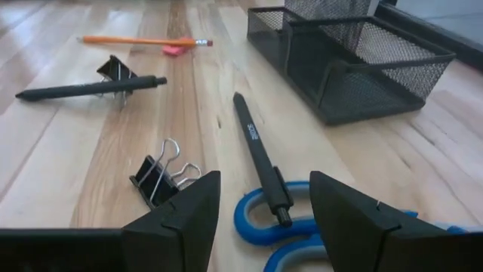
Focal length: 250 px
**how far is the small black clip at pixel (162,177) in front of gripper along the direction its pointing**
29 mm

**For the next grasp on the small black clip at pixel (162,177), shift left or shift right?**
Left

**whats the distance to the black pen at pixel (256,143) from the gripper fingers**
57 mm

